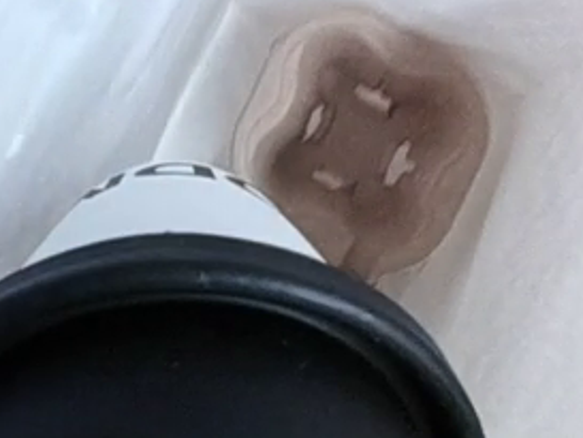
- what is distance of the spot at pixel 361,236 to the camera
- approximately 36.3cm
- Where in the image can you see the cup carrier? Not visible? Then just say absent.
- 359,144
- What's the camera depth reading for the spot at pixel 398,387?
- approximately 8.8cm
